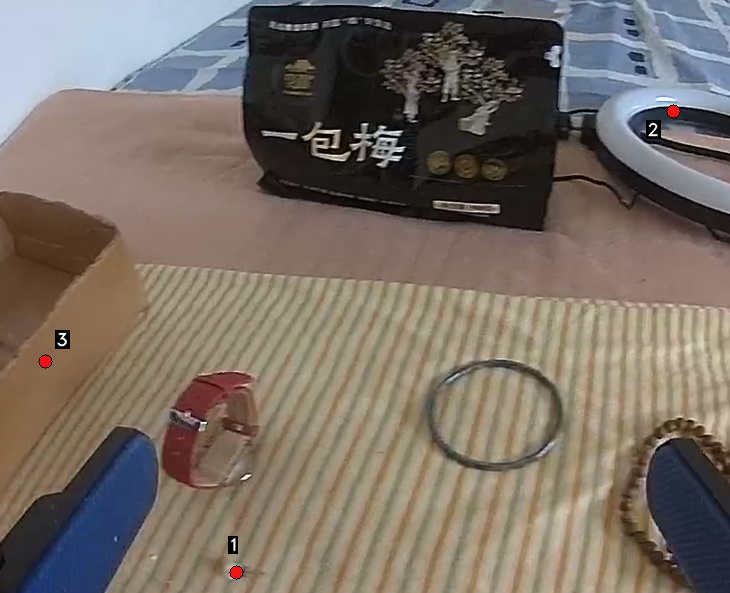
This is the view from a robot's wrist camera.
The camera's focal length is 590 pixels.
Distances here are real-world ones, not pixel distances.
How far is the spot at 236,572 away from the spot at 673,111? 551 mm.
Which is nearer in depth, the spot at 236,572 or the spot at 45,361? The spot at 236,572.
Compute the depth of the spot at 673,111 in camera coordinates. 515 mm.
